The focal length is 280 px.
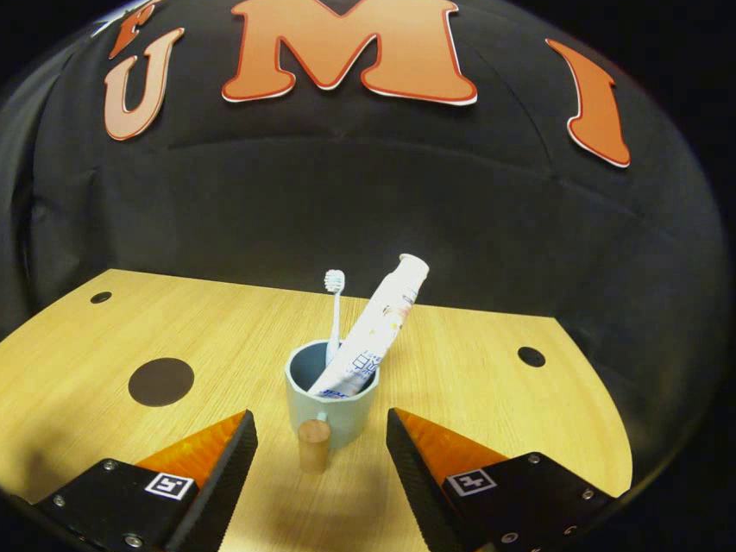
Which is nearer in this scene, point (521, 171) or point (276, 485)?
point (276, 485)

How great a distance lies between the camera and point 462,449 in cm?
9.2

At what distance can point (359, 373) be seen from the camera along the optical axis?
204 millimetres

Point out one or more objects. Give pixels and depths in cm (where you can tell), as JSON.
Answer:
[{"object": "light wooden desktop", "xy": [470, 383], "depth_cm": 32.2}, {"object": "dark round coaster", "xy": [160, 381], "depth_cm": 24.6}, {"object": "white toothbrush", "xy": [335, 310]}, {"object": "pale blue-green cup", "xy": [331, 407], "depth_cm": 17.8}, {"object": "white toothpaste tube", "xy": [376, 328], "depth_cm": 21.3}]

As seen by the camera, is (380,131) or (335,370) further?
(380,131)

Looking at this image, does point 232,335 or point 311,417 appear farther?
point 232,335

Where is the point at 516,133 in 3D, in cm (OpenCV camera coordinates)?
(22.0, -22.8, 29.7)

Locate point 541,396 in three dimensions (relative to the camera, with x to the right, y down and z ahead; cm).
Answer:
(25.4, 17.7, 29.5)

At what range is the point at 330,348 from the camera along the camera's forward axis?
232 millimetres

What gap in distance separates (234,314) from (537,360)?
1.678 feet

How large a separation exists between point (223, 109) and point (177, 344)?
41.8 centimetres

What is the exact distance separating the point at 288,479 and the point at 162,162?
1.876ft

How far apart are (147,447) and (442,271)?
490mm

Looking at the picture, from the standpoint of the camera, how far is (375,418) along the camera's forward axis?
260mm

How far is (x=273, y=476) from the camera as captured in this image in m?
0.173

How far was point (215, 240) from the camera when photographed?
0.449 meters

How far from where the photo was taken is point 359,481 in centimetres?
18.3

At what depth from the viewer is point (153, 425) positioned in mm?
184
